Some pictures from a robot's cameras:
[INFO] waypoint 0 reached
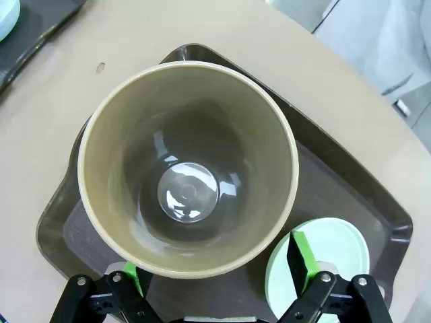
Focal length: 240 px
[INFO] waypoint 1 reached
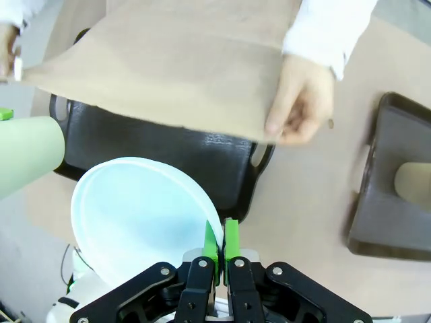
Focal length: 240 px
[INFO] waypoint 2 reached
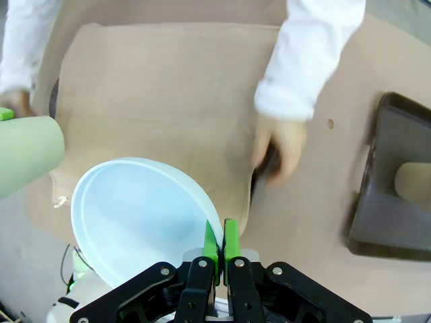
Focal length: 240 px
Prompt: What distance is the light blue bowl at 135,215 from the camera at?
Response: 17.0 cm

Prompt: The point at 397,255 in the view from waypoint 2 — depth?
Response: 35.1 cm

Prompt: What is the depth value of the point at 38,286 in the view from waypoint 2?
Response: 155.8 cm

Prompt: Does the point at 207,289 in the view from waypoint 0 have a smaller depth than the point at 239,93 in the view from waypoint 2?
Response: yes

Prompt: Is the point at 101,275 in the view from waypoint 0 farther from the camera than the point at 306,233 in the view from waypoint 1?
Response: no

